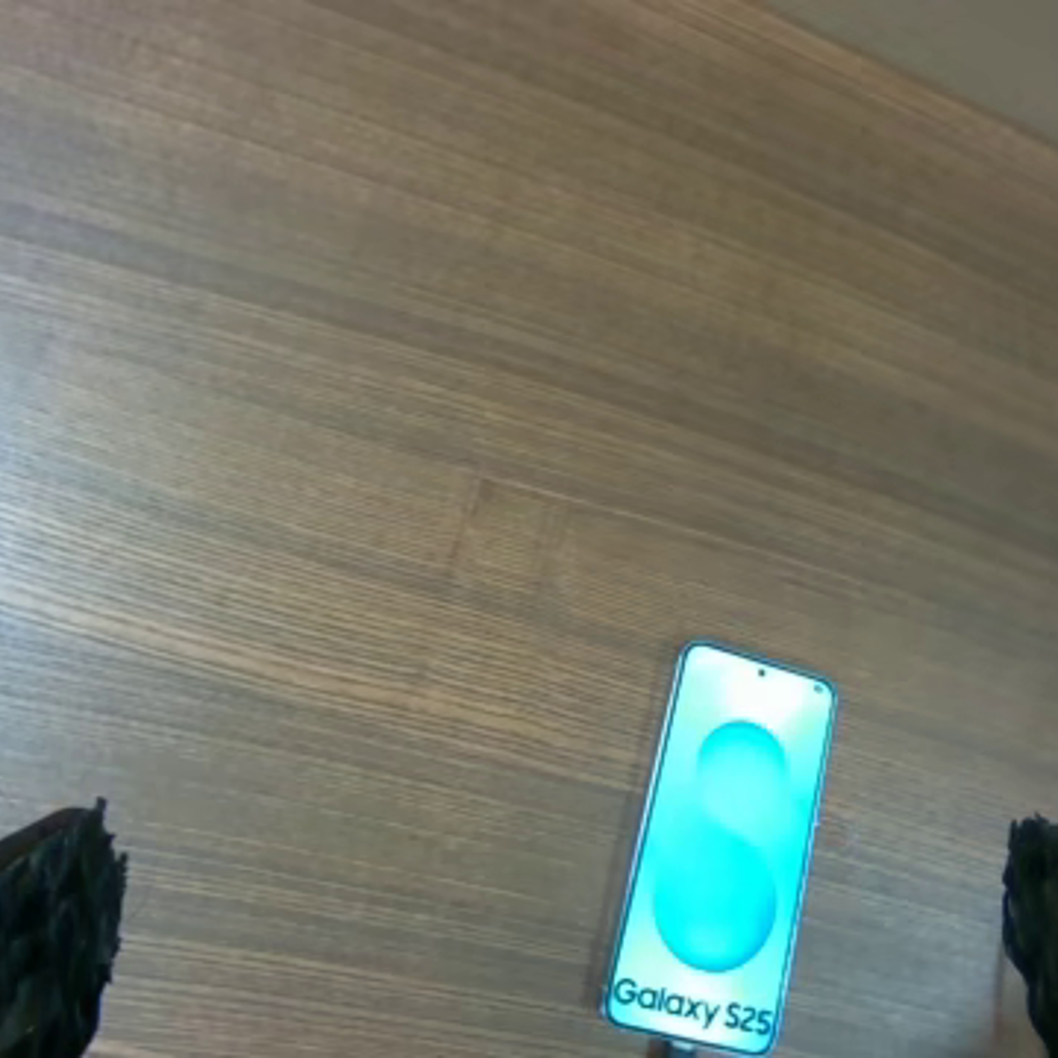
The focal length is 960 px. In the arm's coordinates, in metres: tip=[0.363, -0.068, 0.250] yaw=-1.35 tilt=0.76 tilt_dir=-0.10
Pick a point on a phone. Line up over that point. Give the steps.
Phone: at (733, 803)
Where the gripper would land: (367, 801)
Gap right in the picture ≈ 0.141 m
Gap up in the picture ≈ -0.001 m
Picture right, in the arm's axes = (cos(yaw), sin(yaw)) = (cos(-1.35), sin(-1.35)) = (0.219, -0.976)
Picture up, in the arm's axes = (-sin(yaw), cos(yaw)) = (0.976, 0.219)
Move = gap right · picture right + gap up · picture up = 0.141 · (0.219, -0.976) + (-0.001) · (0.976, 0.219) = (0.030, -0.138) m
New position = tip + move = (0.363, -0.068) + (0.030, -0.138) = (0.393, -0.206) m
Distance to move = √(0.030² + (-0.138)²) = 0.141 m
Already lined up (within 0.02 m)? 0.141 ≥ 0.02, so no
